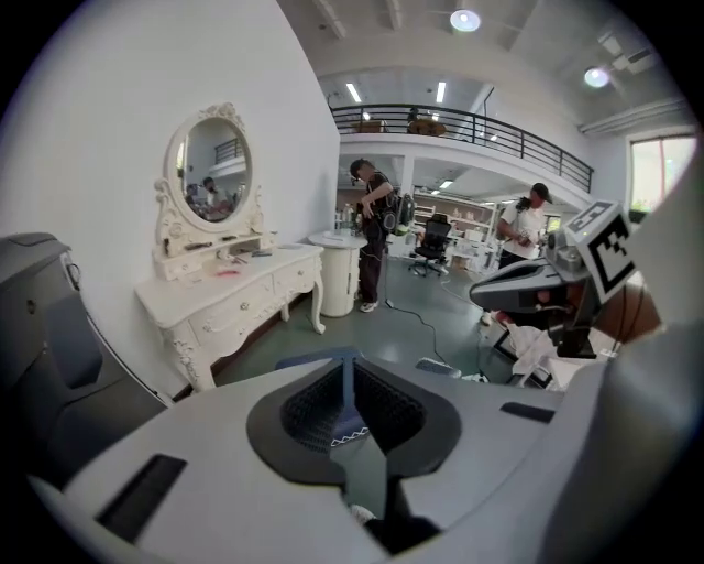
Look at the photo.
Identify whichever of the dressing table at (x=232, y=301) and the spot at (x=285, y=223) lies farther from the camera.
The spot at (x=285, y=223).
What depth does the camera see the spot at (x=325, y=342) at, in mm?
About 1331 millimeters.
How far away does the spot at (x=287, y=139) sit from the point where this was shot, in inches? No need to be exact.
About 41 inches.
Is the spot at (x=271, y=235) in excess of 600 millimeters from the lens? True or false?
True.
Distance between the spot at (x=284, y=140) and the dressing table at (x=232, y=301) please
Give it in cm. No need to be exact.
About 125 centimeters.
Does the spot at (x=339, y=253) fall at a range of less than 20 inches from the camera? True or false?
False.
